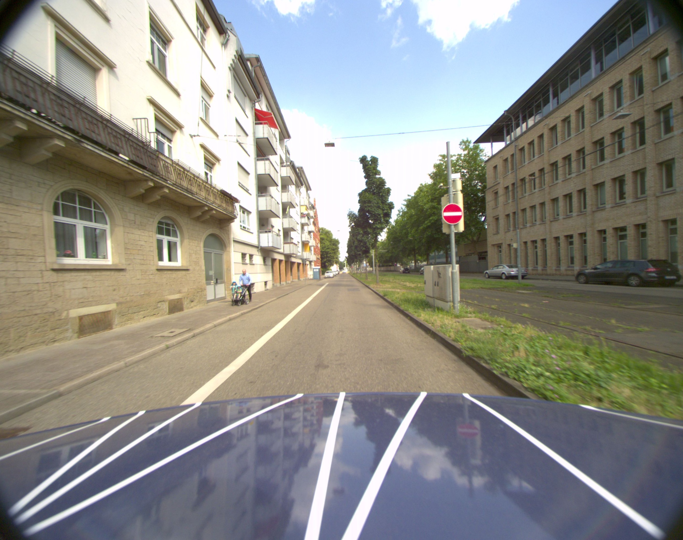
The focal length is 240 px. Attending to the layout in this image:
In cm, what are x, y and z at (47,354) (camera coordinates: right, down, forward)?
(-645, 178, 523)

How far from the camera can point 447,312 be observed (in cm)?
713

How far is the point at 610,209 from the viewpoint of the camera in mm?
17412

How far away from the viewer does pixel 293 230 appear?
2805 cm

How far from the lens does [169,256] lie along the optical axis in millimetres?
9984

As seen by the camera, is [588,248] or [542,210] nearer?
[588,248]

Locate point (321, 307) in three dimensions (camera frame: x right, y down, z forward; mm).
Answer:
(-999, 1578, 10991)

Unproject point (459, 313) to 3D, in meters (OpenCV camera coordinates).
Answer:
(3.78, 1.31, 7.78)

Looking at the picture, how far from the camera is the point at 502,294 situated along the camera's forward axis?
12.2m

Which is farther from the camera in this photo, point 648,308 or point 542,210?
point 542,210

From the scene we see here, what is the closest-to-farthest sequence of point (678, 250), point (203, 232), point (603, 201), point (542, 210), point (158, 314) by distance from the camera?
point (158, 314) → point (203, 232) → point (678, 250) → point (603, 201) → point (542, 210)

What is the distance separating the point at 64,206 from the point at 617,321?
14.9 metres

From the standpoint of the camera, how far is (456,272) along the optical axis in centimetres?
4157

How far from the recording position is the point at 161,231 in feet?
32.2

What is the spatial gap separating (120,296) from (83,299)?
3.21 ft

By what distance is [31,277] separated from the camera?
5071 millimetres

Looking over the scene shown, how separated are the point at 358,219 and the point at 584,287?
49.5 feet

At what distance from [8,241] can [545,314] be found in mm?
13238

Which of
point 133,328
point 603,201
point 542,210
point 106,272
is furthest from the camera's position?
point 542,210

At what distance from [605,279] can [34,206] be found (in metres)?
23.3

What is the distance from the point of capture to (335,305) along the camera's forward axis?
36.8 feet

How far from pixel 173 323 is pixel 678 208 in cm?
2645

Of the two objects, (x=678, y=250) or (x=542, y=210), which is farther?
(x=542, y=210)
